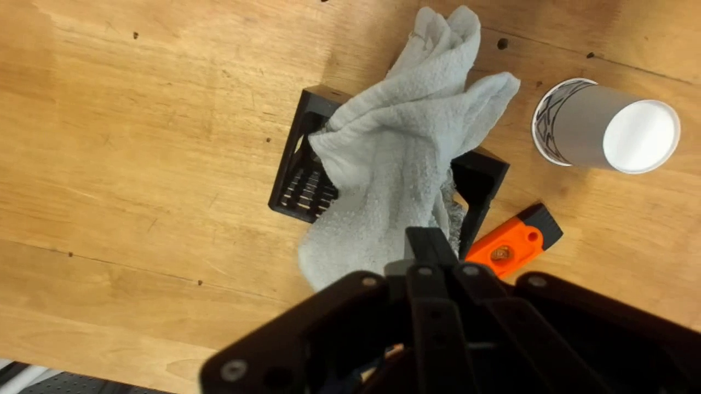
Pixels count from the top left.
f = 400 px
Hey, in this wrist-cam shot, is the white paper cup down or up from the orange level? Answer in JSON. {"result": "up"}
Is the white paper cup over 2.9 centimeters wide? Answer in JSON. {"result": true}
